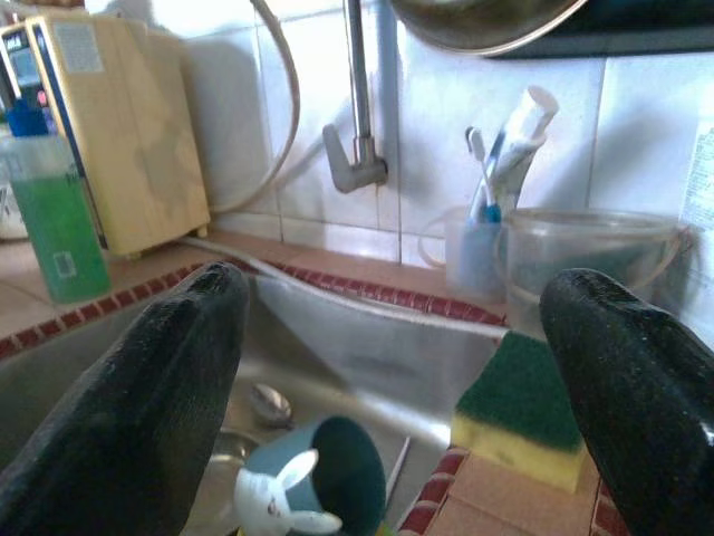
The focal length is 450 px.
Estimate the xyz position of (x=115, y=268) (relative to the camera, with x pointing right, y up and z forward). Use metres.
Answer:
(-0.302, -0.006, 0.561)

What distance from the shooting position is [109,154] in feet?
1.720

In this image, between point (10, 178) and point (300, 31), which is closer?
point (10, 178)

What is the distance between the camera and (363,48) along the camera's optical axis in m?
0.440

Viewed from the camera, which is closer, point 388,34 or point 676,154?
point 676,154

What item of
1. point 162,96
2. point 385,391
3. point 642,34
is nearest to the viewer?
point 642,34

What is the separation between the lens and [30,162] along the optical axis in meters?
0.435

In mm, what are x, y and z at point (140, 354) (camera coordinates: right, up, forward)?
(-31, -13, 65)

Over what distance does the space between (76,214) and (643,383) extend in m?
0.530

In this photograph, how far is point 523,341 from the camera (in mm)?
306

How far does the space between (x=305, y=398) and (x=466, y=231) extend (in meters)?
0.284

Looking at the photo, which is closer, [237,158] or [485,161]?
[485,161]

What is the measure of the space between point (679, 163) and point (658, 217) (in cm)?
4.4

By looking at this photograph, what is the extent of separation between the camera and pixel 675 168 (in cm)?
35.0

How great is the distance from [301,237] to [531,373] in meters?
0.397

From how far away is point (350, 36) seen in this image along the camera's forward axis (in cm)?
43.4

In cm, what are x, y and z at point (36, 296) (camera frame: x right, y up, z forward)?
(-36.8, -3.7, 51.3)

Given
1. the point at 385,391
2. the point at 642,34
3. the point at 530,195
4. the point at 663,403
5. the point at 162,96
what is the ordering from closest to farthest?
the point at 663,403, the point at 642,34, the point at 530,195, the point at 385,391, the point at 162,96

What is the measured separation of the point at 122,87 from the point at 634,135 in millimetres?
538

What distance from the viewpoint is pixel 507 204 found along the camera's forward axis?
1.255 feet

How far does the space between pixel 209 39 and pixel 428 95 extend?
1.085 feet

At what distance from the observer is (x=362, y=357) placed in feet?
1.621

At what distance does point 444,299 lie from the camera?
435 millimetres
